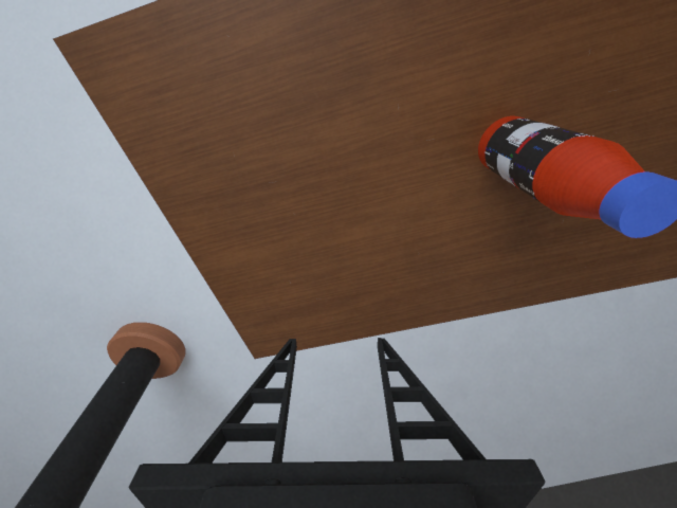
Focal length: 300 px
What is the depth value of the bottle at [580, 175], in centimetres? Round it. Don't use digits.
seventeen centimetres
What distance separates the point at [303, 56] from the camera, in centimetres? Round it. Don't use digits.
twenty-three centimetres
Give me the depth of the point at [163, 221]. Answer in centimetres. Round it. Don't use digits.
thirty centimetres
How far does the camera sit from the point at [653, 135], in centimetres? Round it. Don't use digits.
twenty-seven centimetres
